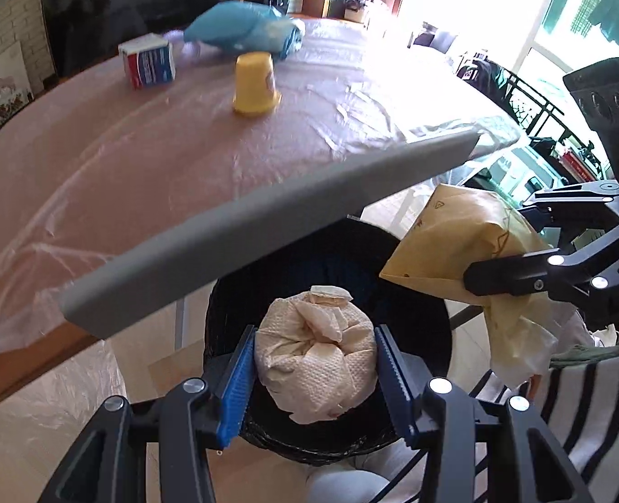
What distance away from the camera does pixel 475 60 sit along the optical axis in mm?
1295

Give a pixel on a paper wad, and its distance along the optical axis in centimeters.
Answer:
[315, 361], 8.6 centimeters

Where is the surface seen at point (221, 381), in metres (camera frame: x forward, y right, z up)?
(0.074, -0.027, -0.039)

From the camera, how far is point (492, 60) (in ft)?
4.555

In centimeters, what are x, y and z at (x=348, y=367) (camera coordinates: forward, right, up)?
(8.9, 1.3, -4.0)

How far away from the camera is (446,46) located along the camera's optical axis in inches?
89.51

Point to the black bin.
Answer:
[417,297]

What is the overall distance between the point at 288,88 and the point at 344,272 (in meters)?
0.187

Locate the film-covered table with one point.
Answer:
(136, 161)

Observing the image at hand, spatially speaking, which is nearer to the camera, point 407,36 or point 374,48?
point 374,48

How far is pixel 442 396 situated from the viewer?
60mm

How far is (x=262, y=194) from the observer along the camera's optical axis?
0.121 m

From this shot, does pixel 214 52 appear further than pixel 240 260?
Yes

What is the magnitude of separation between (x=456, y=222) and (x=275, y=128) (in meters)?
0.125

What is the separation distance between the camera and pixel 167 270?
104 mm

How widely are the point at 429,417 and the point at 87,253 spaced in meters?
0.154

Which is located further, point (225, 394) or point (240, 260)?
point (240, 260)

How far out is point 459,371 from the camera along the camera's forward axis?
86.3 cm

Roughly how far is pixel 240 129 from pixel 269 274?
14.4 cm

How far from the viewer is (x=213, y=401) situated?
0.217 feet
